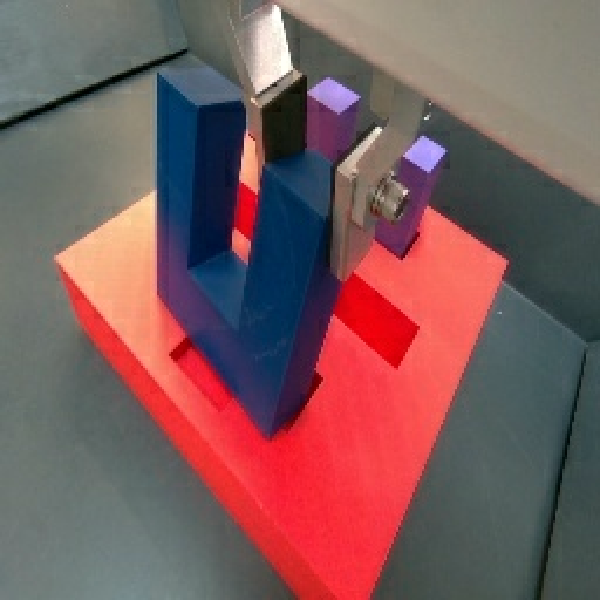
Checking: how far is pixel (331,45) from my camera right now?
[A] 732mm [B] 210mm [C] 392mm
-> C
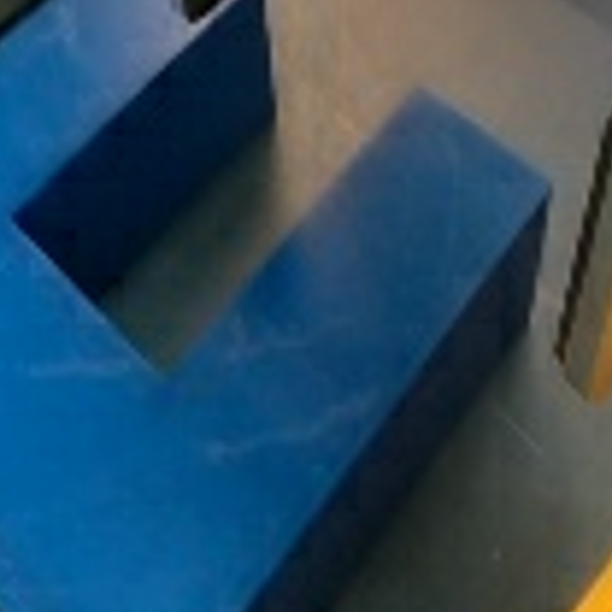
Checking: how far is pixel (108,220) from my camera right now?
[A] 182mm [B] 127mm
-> A
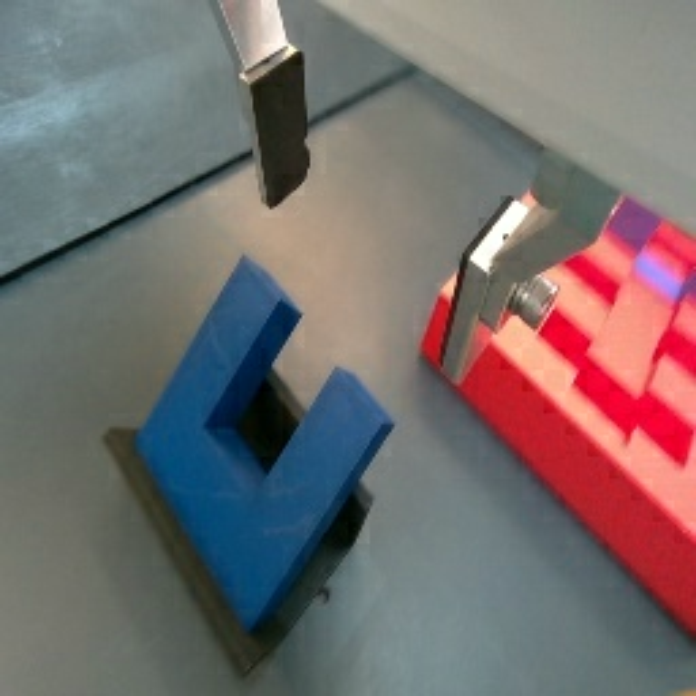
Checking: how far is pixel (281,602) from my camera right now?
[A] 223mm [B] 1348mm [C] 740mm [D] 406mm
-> A
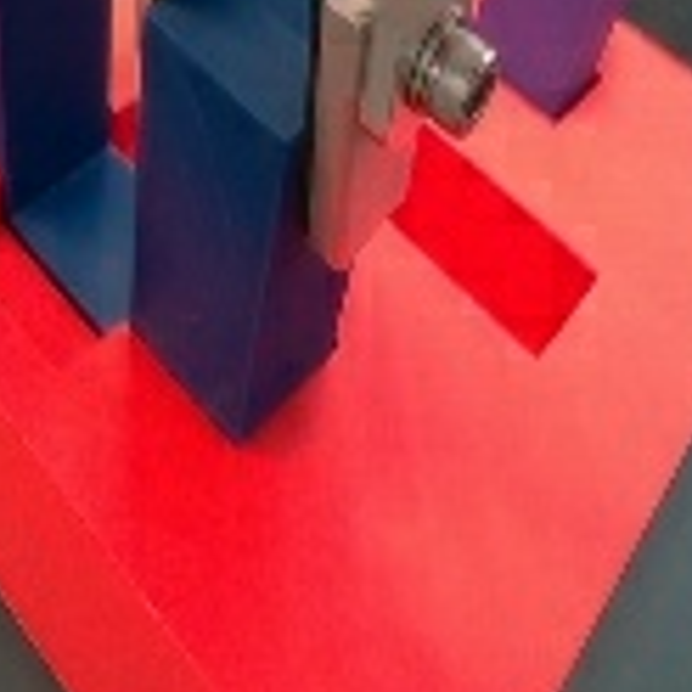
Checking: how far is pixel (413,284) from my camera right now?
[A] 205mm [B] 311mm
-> A
